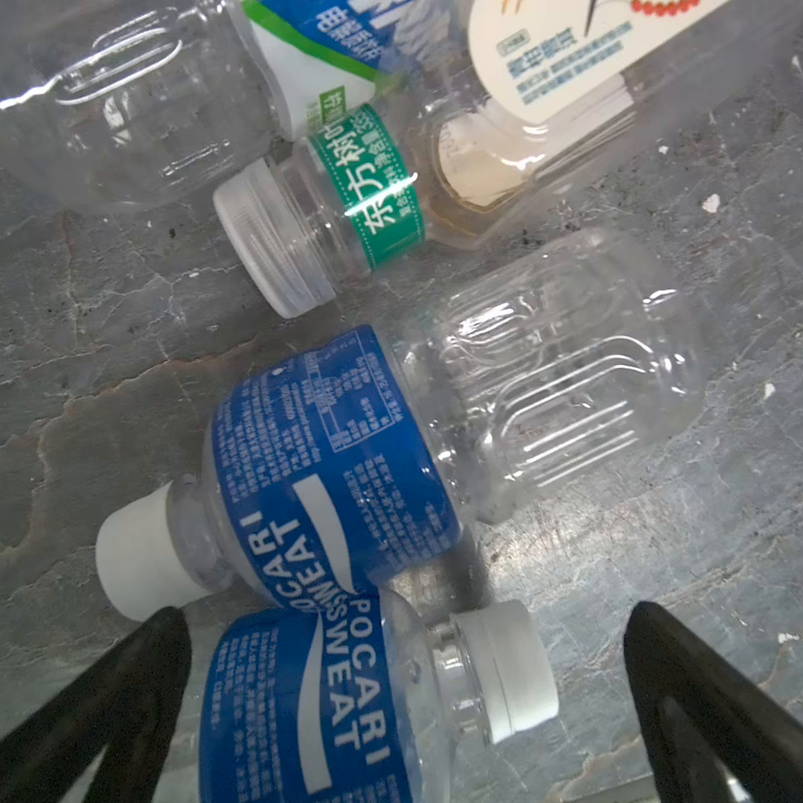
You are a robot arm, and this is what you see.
- With y measured upward from the image's bottom edge, is the y of the white cap at (505, 648) less than the y of the blue-labelled bottle at (398, 436)?
- yes
- In a coordinate system for this image where y increases upward, would the blue-labelled bottle at (398, 436) get a lower y value than the white cap at (505, 648)?
- no
